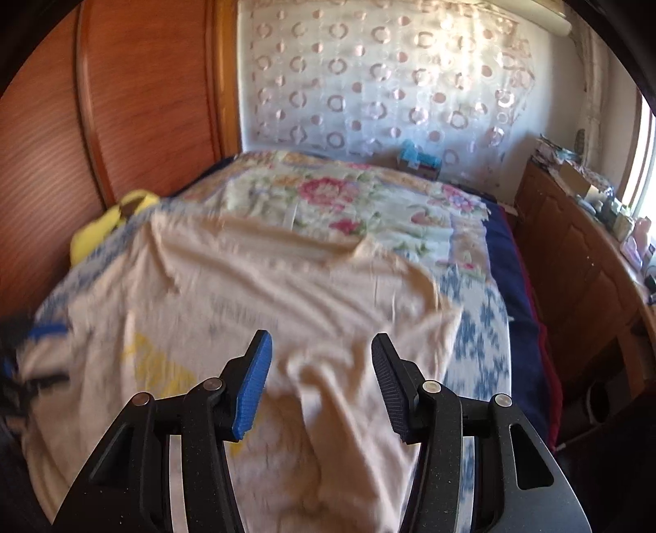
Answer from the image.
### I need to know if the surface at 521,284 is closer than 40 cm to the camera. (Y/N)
N

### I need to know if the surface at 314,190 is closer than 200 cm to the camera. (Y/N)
Y

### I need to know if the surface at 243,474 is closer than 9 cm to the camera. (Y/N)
N

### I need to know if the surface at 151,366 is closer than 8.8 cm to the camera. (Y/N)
N

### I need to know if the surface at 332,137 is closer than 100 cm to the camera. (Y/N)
N

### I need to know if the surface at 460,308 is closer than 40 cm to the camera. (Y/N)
Y

